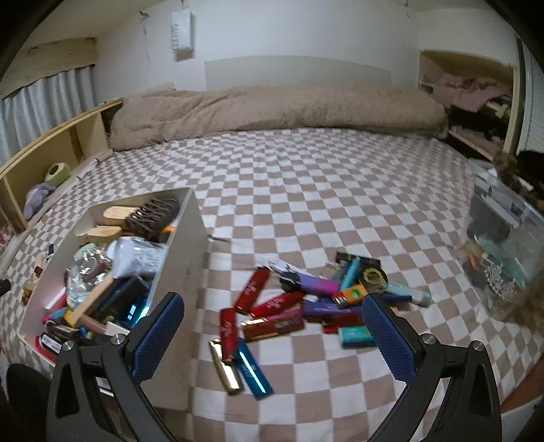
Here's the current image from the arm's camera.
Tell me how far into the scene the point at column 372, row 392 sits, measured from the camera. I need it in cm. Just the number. 17.0
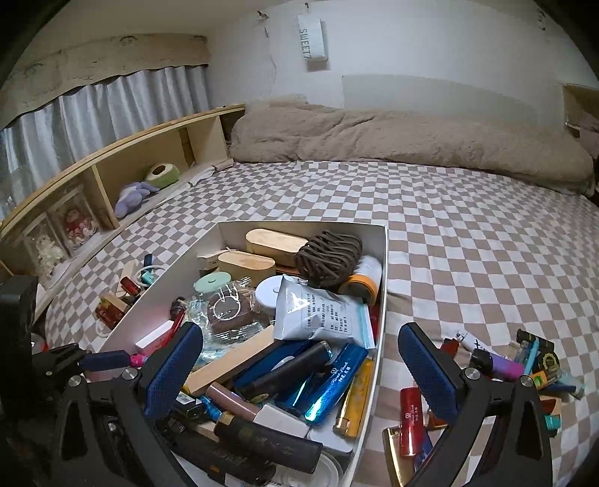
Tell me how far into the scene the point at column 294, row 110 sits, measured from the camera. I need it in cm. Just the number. 93.9
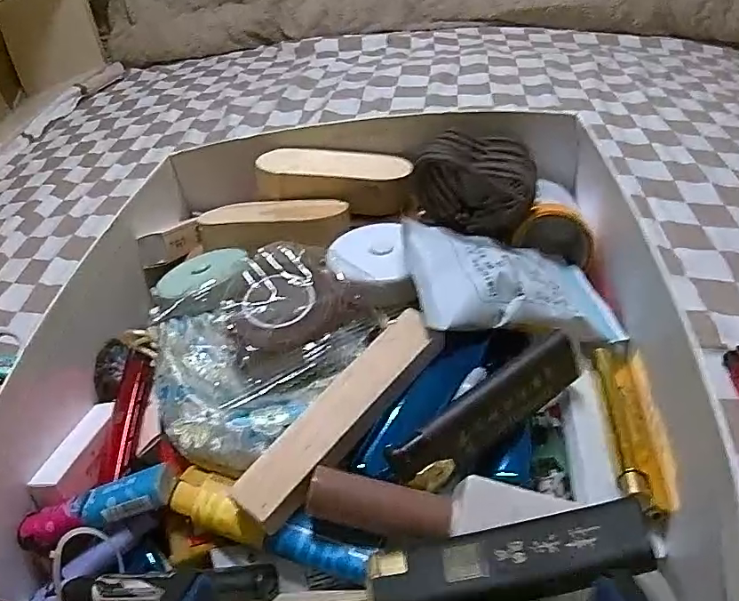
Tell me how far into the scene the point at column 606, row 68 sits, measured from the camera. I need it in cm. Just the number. 68.8
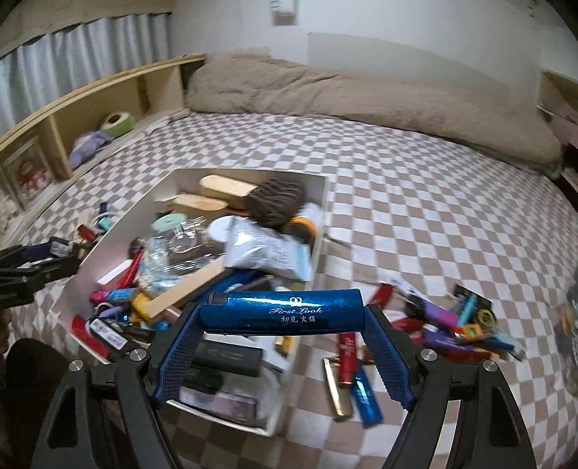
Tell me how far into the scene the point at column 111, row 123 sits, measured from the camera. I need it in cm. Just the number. 73.5
